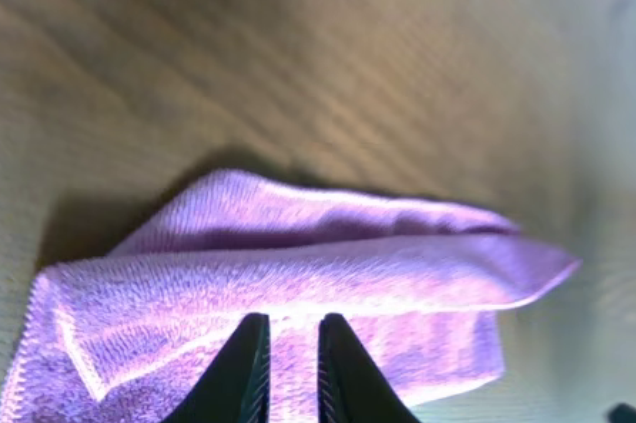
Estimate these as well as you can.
The remaining forward travel before the fingers are even with the purple terry cloth @ (x=294, y=254) is 9.6 centimetres.
